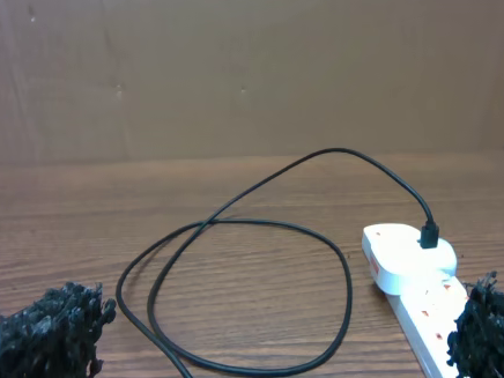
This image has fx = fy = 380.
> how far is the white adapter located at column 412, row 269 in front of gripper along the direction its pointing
0.173 meters in the pointing direction.
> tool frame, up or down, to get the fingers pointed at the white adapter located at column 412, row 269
It's down in the gripper's frame.
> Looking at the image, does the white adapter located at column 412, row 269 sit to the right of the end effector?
yep
